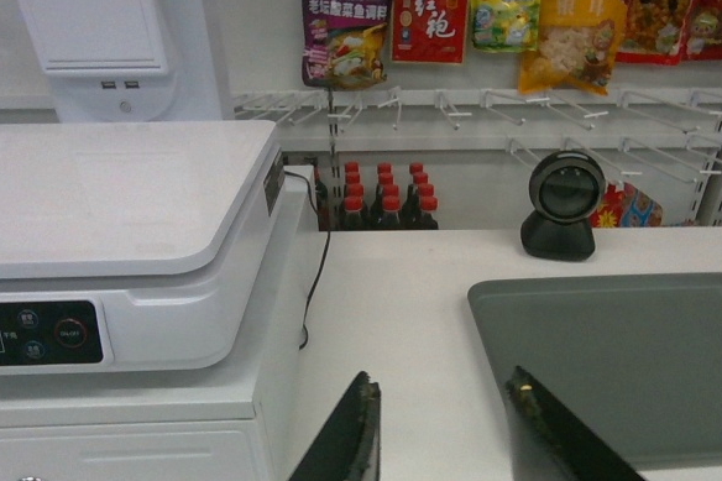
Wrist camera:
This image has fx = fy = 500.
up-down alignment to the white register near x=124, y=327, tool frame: Down 89 millimetres.
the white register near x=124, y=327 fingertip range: 226 millimetres.
